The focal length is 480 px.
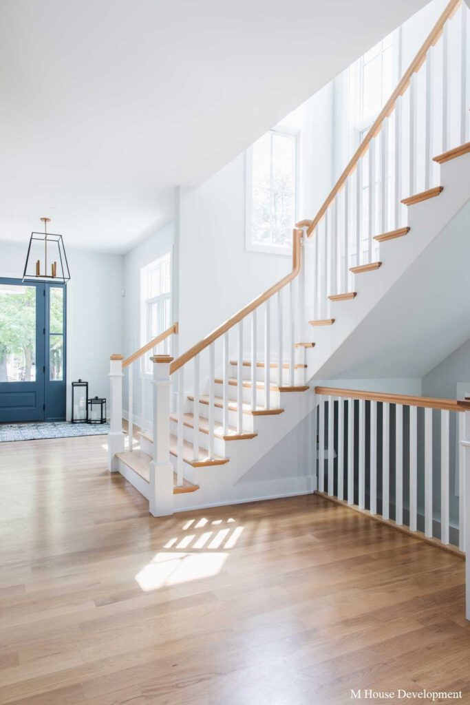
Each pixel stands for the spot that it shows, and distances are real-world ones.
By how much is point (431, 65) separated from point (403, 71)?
90.8 inches

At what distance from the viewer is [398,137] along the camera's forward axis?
9.25 ft

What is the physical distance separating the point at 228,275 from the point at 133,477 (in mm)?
2293

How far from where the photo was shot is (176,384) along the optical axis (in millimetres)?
4871

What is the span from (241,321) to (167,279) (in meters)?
3.03

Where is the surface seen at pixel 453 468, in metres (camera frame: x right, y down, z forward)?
(2.02, 1.07, 4.39)

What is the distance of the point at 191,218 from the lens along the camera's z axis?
16.1ft

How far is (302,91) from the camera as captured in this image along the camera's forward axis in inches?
121

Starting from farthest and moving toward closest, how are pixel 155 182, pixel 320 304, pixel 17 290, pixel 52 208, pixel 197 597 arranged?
pixel 17 290, pixel 52 208, pixel 155 182, pixel 320 304, pixel 197 597

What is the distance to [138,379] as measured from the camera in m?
7.45

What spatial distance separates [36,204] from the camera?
17.7 ft

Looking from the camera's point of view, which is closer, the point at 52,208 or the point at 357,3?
the point at 357,3

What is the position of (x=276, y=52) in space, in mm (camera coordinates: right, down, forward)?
(236, -1683, 2674)

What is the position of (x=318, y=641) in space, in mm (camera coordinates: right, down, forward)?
(328, 1138, 1878)

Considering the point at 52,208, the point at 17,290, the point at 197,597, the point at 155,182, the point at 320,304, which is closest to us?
the point at 197,597

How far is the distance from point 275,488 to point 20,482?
2222 millimetres

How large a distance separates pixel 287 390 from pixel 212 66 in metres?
2.25

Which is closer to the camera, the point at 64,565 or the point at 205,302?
the point at 64,565

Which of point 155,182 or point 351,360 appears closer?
point 351,360

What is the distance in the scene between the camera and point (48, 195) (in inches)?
201

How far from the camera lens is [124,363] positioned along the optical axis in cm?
482

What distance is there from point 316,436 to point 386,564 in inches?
59.0

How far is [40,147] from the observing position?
3.91m
